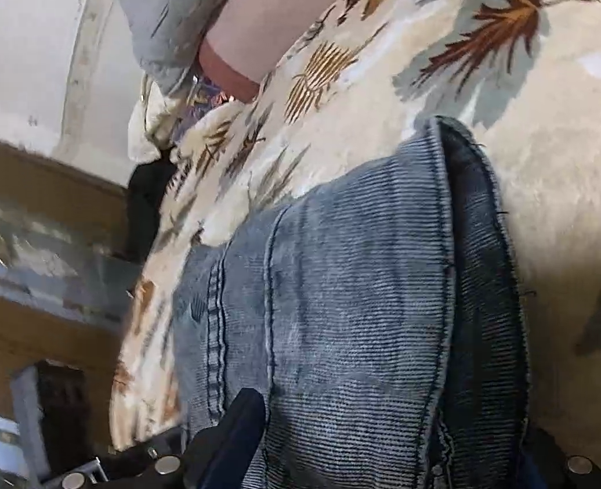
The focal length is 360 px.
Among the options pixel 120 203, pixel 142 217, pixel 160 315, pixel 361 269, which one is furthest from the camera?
pixel 120 203

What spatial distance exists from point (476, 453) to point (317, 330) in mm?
63

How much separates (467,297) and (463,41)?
0.186 m

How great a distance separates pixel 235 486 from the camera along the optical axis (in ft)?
0.256

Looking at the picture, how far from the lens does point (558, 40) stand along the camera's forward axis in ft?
0.405

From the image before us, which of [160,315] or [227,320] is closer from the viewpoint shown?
[227,320]

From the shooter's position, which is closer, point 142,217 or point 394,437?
point 394,437

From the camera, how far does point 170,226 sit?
0.729 metres

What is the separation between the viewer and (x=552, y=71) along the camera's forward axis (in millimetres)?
123

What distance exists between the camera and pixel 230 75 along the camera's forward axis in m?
0.677

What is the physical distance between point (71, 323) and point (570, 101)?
148.5 cm

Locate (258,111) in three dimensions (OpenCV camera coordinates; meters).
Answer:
(-0.073, -0.214, 0.545)

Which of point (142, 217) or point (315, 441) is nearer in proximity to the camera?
point (315, 441)

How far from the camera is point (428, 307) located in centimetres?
9.0

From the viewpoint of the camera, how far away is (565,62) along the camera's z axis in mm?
117

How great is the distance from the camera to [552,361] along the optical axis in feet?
0.277

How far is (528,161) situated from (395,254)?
78mm

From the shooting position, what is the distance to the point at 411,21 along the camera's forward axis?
0.253 m

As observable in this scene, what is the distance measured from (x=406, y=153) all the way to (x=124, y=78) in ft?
4.087

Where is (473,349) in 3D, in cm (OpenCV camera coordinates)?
(4.7, 2.8, 8.7)

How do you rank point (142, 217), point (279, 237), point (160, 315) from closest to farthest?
1. point (279, 237)
2. point (160, 315)
3. point (142, 217)

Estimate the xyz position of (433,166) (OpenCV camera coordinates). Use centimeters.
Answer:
(3.8, -2.4, 9.9)

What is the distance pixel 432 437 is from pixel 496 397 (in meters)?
0.023
